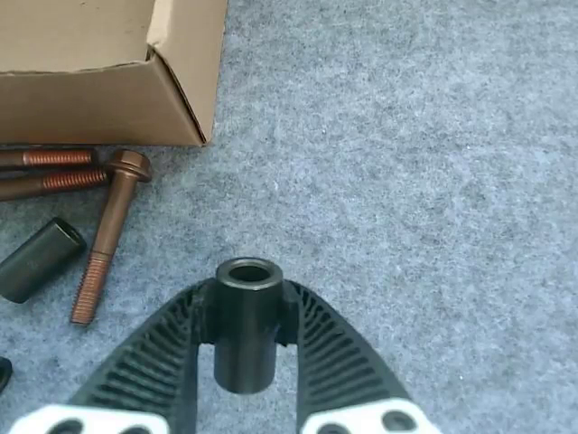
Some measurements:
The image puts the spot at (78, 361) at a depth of 0.161 m.
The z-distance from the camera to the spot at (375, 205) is 0.174 m.
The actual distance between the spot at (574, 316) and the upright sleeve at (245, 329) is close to 0.130 m.
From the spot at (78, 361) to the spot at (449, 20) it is 0.225 m.
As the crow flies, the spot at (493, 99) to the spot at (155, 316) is 0.170 m.
